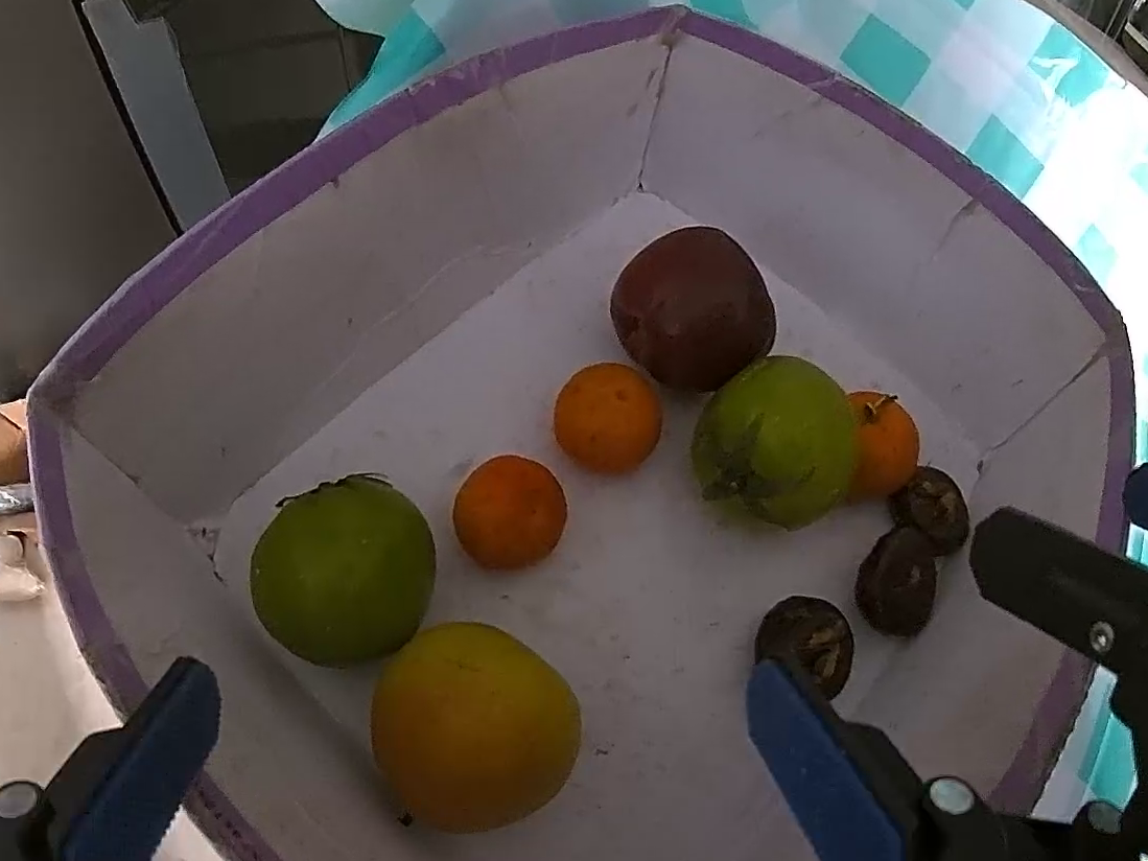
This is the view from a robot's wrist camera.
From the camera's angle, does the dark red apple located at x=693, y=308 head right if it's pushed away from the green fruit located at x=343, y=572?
yes
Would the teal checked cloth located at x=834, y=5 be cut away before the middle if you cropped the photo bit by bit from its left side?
no
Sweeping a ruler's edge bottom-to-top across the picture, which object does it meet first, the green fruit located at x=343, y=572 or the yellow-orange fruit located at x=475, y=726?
the yellow-orange fruit
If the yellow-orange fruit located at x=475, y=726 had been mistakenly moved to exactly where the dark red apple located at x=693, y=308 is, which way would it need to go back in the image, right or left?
left
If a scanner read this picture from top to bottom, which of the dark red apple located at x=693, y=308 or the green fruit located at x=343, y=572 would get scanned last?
the green fruit
